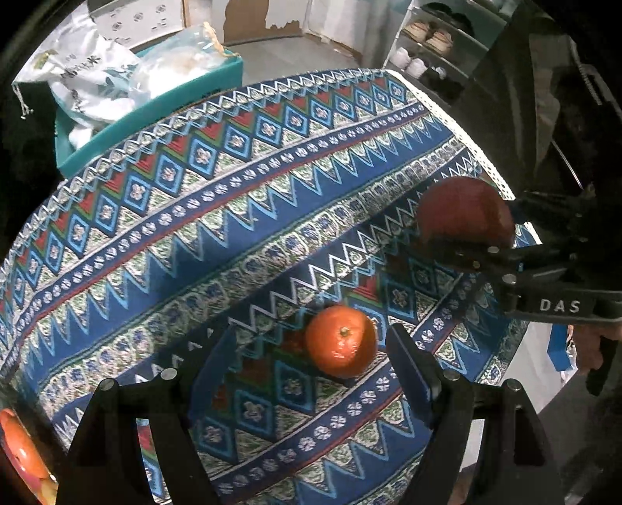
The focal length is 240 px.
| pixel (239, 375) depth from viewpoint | 0.148 metres |
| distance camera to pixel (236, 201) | 0.192 metres |
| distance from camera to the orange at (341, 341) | 0.128 metres |
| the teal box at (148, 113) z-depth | 0.240 metres |
